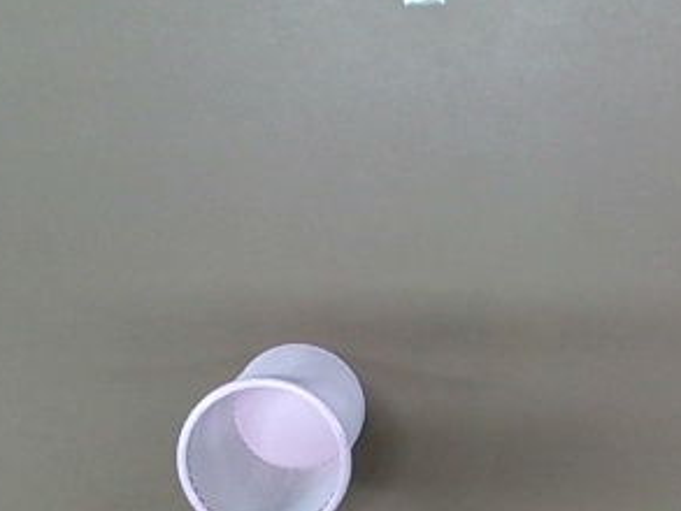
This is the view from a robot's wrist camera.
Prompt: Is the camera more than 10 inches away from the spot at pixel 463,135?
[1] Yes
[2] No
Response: 1

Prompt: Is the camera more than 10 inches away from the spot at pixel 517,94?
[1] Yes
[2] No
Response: 1

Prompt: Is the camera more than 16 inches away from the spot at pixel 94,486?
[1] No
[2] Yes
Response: 2

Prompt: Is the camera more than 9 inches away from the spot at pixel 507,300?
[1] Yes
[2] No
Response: 1

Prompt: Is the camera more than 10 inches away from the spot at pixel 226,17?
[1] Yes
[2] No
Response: 1

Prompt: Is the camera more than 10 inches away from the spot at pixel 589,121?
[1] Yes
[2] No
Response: 1

